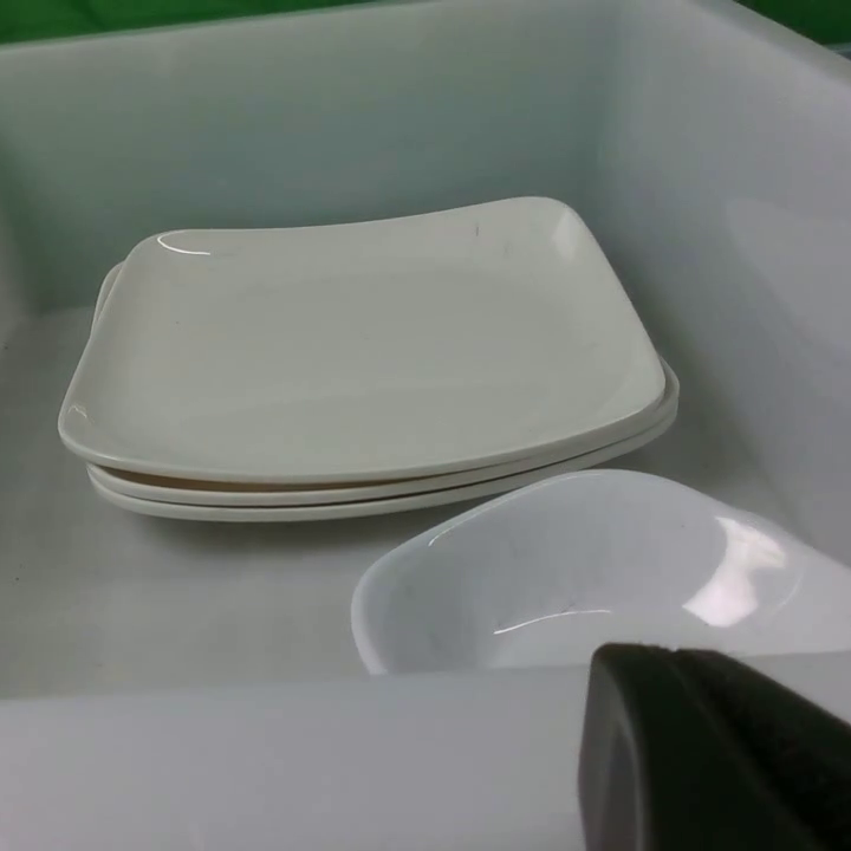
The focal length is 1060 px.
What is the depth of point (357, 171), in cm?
57.2
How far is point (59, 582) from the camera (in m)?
0.398
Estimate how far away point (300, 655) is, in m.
0.352
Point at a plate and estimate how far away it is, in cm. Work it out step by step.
Location: (435, 332)
Edges: (73, 376), (639, 321)
Span in pixels = sqrt((639 - 73)^2 + (376 - 321)^2) = 569 px
Real span ≈ 23.8 cm
Depth = focal length * real span / span in pixels = 1060 * 23.8 / 569 = 44.3 cm
